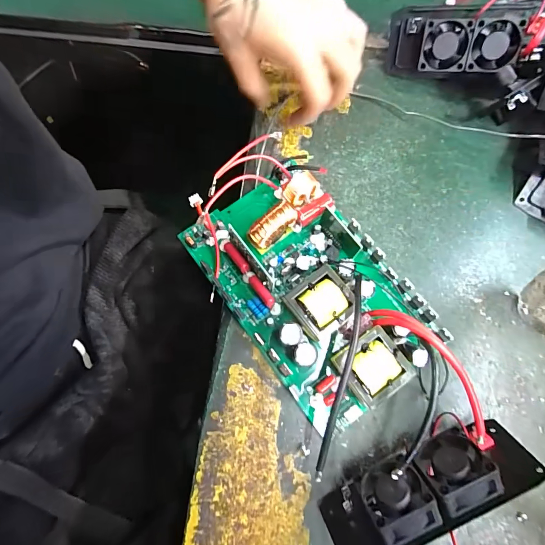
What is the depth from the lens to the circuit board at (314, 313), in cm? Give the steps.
Opposite edges: (247, 193), (393, 395)
Actual size across the line of sight ≈ 19.9 cm
Size in pixels = √((393 − 247)² + (395 − 193)²) = 249 px
Focal length ≈ 350 px
Distance from the camera = focal length × actual size ÷ size in pixels = 350 × 19.9 ÷ 249 = 28.0 cm
